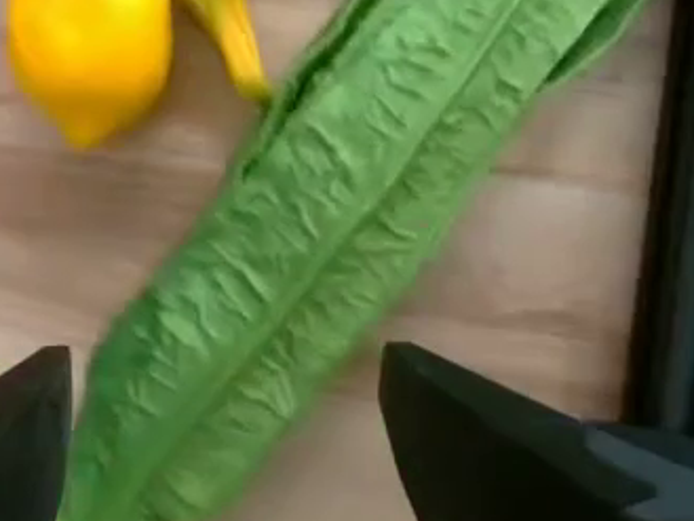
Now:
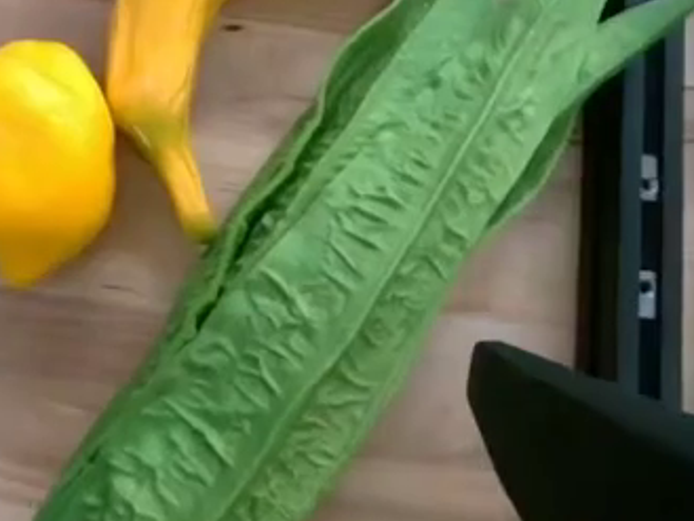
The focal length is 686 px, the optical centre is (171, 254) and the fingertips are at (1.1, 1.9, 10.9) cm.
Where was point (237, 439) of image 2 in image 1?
[276, 280]
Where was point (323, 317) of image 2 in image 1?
[363, 164]
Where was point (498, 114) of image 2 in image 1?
out of view
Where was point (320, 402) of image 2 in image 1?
[358, 246]
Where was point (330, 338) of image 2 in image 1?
[368, 184]
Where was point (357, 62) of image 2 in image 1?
out of view
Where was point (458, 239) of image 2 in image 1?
[512, 90]
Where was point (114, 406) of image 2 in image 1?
[168, 256]
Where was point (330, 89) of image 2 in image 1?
out of view
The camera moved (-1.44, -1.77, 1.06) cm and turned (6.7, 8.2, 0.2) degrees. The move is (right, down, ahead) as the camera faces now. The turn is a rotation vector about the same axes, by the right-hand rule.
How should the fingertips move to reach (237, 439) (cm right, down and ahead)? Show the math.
In image 1: (276, 280)
Lens distortion: small
Corrected for the turn = (276, 280) rotated by (-6.7, -8.2, -0.2) degrees = (178, 360)
Parallax in y = 360 - 439 = -79 px
Pixels from centre = 360 - 254 = 106 px
Depth = (focal length * move down - pixels from centre * move ahead) / parallax = (686 * (-1.77) - 106 * 1.06) / (-79) = (-1214.22 - 112.36) / (-79) = -1326.58 / (-79) = 16.8 cm
Right of the camera = (x - centre x) * depth / focal length = (237 - 171) * 16.8 / 686 = 1.6 cm
Down from the camera = (y - centre y) * depth / focal length = (439 - 254) * 16.8 / 686 = 4.5 cm
Offset = (right, down, depth) - fingertips = (1.6, 4.5, 16.8) - (1.1, 1.9, 10.9) = (0.5, 2.6, 5.9) cm
If I closed now, would that point be between the fingertips? no
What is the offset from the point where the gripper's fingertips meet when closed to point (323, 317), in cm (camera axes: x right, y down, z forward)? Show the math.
In image 1: (363, 164)
Lens distortion: small
Corrected for the turn = (363, 164) rotated by (-6.7, -8.2, -0.2) degrees = (259, 246)
Parallax in y = 246 - 317 = -71 px
Pixels from centre = 246 - 254 = -8 px
Depth = (focal length * move down - pixels from centre * move ahead) / parallax = (686 * (-1.77) - (-8) * 1.06) / (-71) = (-1214.22 - (-8.48)) / (-71) = -1205.74 / (-71) = 17.0 cm
Right of the camera = (x - centre x) * depth / focal length = (323 - 171) * 17.0 / 686 = 3.8 cm
Down from the camera = (y - centre y) * depth / focal length = (317 - 254) * 17.0 / 686 = 1.6 cm
Offset = (right, down, depth) - fingertips = (3.8, 1.6, 17.0) - (1.1, 1.9, 10.9) = (2.7, -0.3, 6.1) cm
If I closed now, would that point be between the fingertips? no
